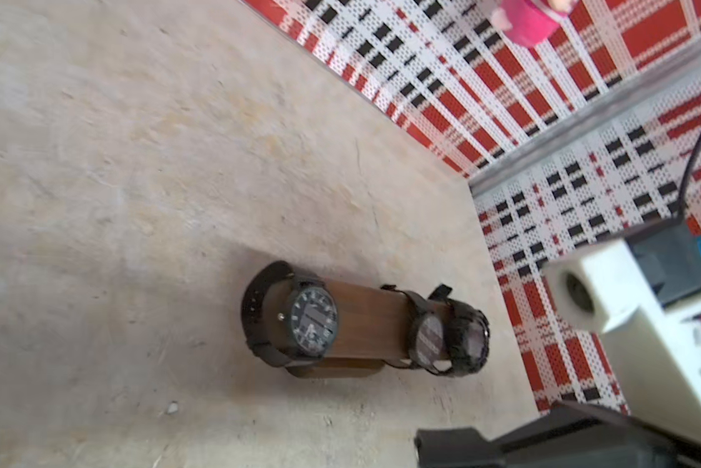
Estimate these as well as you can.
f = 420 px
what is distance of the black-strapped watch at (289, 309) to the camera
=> 24.5 centimeters
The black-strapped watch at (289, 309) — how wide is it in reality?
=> 6.8 centimeters
